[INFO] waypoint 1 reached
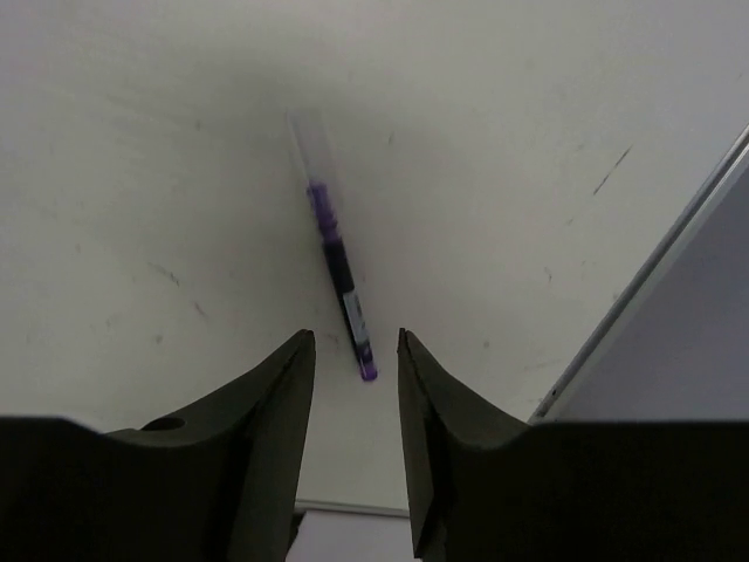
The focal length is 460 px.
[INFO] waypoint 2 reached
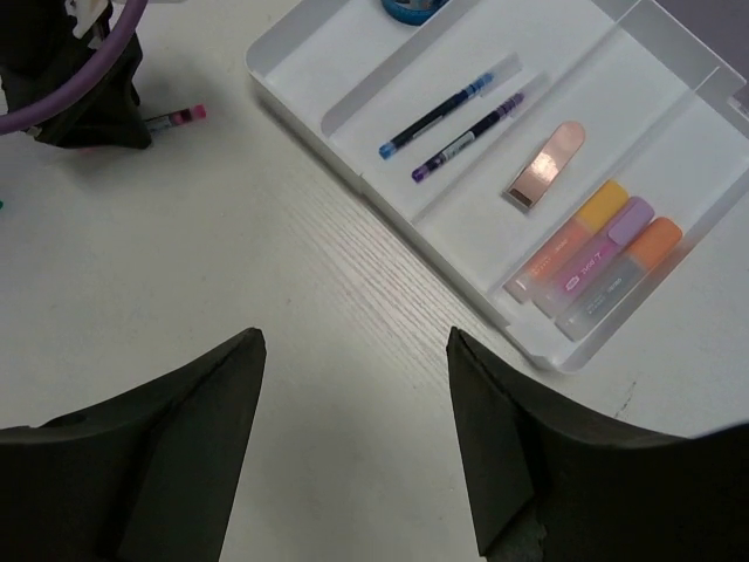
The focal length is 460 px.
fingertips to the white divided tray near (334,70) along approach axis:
30 centimetres
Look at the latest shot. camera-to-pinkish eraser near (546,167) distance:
34 centimetres
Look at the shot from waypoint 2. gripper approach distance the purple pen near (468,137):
24 centimetres
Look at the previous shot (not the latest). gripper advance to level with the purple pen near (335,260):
6 centimetres
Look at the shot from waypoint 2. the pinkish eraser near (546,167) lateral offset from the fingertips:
right 13 centimetres
